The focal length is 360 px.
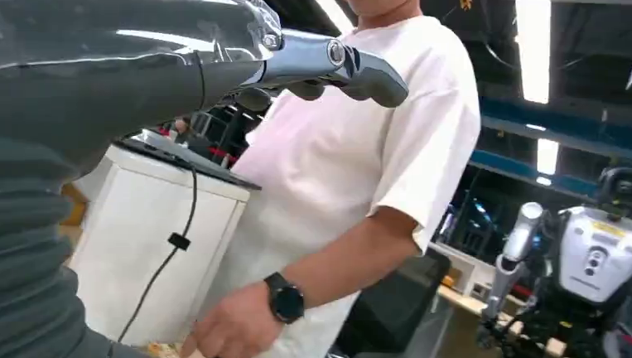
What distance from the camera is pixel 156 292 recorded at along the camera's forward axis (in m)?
0.447

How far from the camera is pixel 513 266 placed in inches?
64.58

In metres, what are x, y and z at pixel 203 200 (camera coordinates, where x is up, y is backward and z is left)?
(-0.028, -0.467, 0.147)

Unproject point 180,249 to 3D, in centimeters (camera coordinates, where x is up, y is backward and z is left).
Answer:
(-8.9, -45.5, 17.2)

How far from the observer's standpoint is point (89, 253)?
369mm

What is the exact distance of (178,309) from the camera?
48.6 centimetres

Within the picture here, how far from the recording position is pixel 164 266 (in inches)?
17.55

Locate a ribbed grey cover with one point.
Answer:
[7, 250]

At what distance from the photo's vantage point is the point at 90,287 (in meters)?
0.380

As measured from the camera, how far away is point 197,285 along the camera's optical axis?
19.77 inches

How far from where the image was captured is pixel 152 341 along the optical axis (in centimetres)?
46.7
